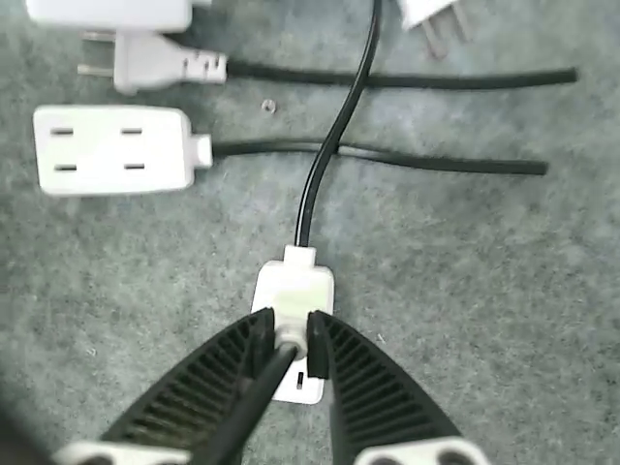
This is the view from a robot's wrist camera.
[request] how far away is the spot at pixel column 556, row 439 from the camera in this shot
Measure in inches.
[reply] 7.6 in.
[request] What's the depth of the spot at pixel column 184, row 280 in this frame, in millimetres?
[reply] 179 mm.
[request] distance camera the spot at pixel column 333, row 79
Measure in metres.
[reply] 0.171 m.
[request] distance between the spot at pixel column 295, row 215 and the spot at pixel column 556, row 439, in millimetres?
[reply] 152 mm.
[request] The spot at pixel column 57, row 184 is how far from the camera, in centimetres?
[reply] 15.7 cm.
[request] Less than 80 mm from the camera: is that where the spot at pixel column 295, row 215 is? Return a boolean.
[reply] False
